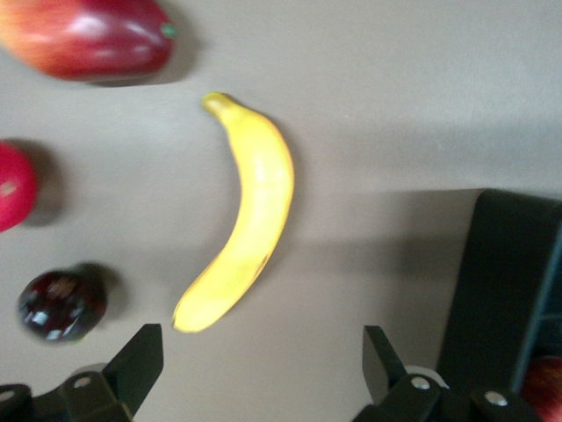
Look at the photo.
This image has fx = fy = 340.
Query: Sweeping a sheet leftward across the whole view, which ends up covered last: the dark round fruit at <57, 303> or the banana?
Result: The dark round fruit
Query: For someone behind the camera facing the same way, is the apple on their left-hand side?
Result: No
Query: If a sheet were pulled sideways across the picture so it covered the dark round fruit at <57, 303> before the apple, which side would it come from, left or right?
Result: Left
Query: With y growing downward, would a filter keeping objects whose y is greater than the y of the dark round fruit at <57, 303> keep the banana?
Result: No
